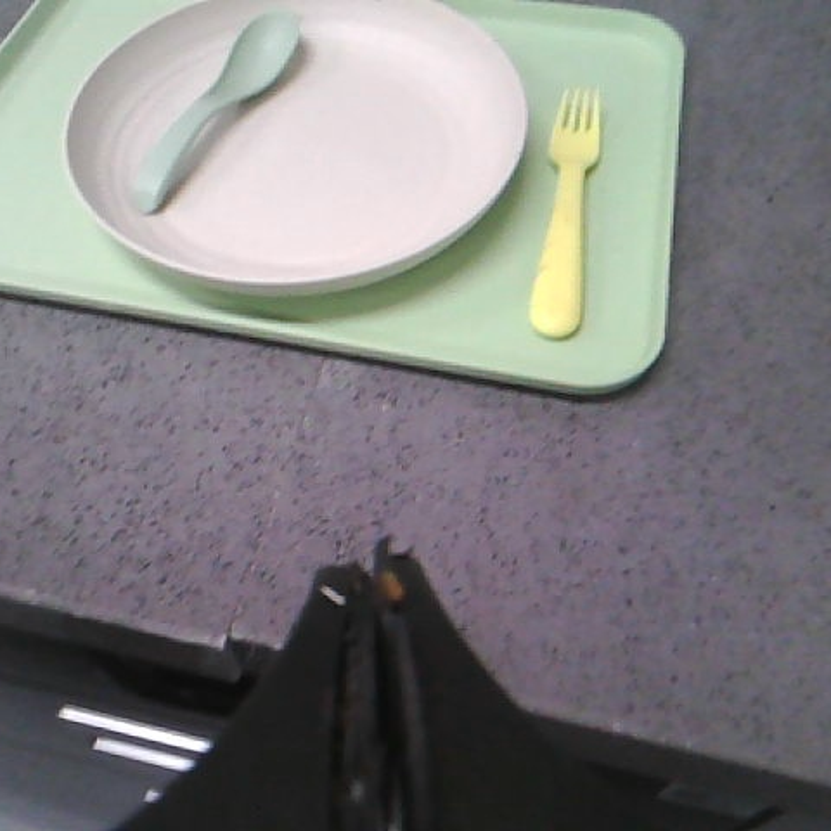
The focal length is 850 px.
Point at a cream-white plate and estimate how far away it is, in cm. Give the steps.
Location: (338, 180)
Opposite edges: (66, 147), (521, 147)
Apparent size = 521 - 66 = 455 px
Real size ≈ 21.6 cm
Depth = focal length × real size / apparent size = 850 × 21.6 / 455 = 40.4 cm
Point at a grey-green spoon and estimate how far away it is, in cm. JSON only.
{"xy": [265, 44], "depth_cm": 47.8}
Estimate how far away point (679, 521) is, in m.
0.320
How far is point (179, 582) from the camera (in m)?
0.313
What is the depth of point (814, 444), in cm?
33.8
